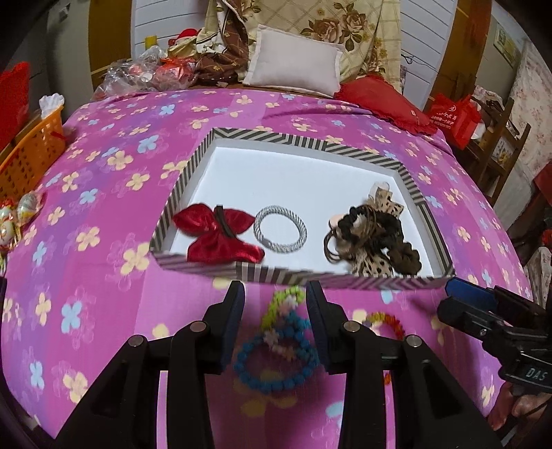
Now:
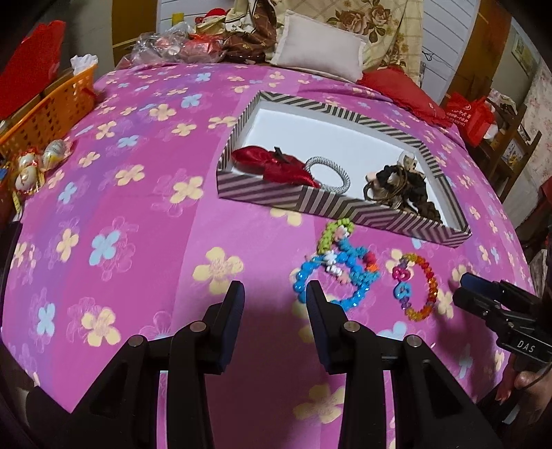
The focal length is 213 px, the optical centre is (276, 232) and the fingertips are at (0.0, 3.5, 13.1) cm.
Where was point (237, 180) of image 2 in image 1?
[171, 258]
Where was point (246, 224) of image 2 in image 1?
[187, 301]
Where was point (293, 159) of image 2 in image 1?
[240, 215]
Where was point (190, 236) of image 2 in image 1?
[138, 313]
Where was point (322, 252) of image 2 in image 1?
[262, 332]
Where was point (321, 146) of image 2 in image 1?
[278, 189]
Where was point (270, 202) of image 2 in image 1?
[211, 274]
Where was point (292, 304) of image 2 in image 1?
[234, 383]
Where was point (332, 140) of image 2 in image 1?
[294, 176]
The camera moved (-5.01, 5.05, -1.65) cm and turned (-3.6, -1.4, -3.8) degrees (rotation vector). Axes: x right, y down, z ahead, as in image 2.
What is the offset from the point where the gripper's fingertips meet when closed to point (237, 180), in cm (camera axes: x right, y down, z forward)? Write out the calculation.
In image 1: (171, 258)
Lens distortion: too large to triangulate
Estimated depth ≈ 17.8 cm
Right of the camera ≈ -3.4 cm
Down from the camera ≈ -4.5 cm
Offset = (right, down, depth) - fingertips = (-3.4, -4.5, 17.8) - (0.0, 3.5, 13.1) = (-3.4, -8.0, 4.7) cm
If I closed now, would that point be between the fingertips? no
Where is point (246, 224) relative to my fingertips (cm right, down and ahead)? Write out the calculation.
In image 1: (187, 301)
Lens distortion: too large to triangulate
Estimated depth ≈ 19.2 cm
Right of the camera = (x - centre x) * depth / focal length = (246 - 276) * 19.2 / 213 = -2.7 cm
Down from the camera = (y - centre y) * depth / focal length = (224 - 232) * 19.2 / 213 = -0.7 cm
Offset = (right, down, depth) - fingertips = (-2.7, -0.7, 19.2) - (0.0, 3.5, 13.1) = (-2.7, -4.2, 6.1) cm
If I closed now, would that point be between the fingertips? no
